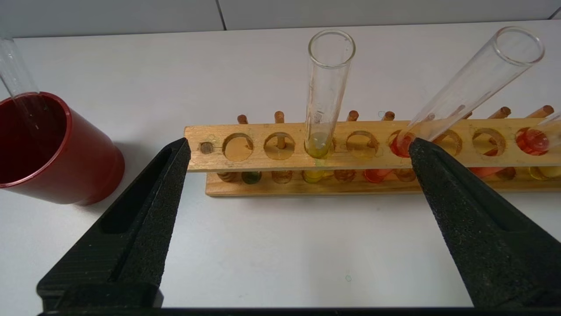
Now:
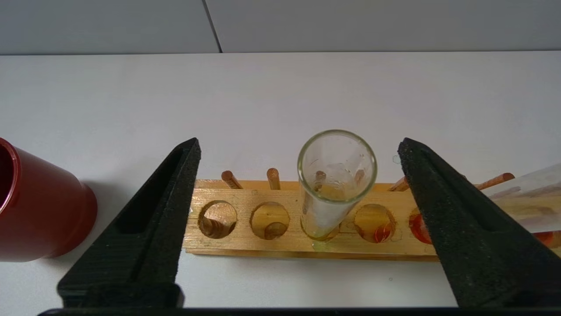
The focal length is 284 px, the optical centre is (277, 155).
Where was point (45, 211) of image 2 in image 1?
[90, 155]
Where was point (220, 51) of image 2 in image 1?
[224, 28]
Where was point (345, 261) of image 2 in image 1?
[341, 197]
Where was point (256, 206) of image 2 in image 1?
[268, 135]
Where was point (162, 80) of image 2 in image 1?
[174, 56]
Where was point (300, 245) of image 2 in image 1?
[304, 162]
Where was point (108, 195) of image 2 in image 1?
[133, 154]
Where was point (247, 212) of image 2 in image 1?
[261, 140]
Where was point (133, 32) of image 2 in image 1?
[147, 13]
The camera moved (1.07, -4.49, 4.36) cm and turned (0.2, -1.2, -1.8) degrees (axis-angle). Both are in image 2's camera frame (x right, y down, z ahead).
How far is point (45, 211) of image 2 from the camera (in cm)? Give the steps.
Match in image 1: (90, 155)
Lens distortion: small
With the camera's turn undone = (90, 155) rotated by (-0.2, 1.2, 1.8) degrees = (98, 150)
Parallax in y = 150 - 211 = -61 px
Pixels from centre = 150 - 155 = -5 px
Depth = (focal length * move down - pixels from centre * move ahead) / parallax = (284 * (-4.49) - (-5) * 4.36) / (-61) = (-1275.16 - (-21.8)) / (-61) = -1253.36 / (-61) = 20.5 cm
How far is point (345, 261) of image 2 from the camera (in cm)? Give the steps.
Match in image 1: (341, 197)
Lens distortion: small
With the camera's turn undone = (341, 197) rotated by (-0.2, 1.2, 1.8) degrees = (346, 200)
Parallax in y = 200 - 261 = -61 px
Pixels from centre = 200 - 155 = 45 px
Depth = (focal length * move down - pixels from centre * move ahead) / parallax = (284 * (-4.49) - 45 * 4.36) / (-61) = (-1275.16 - 196.2) / (-61) = -1471.36 / (-61) = 24.1 cm
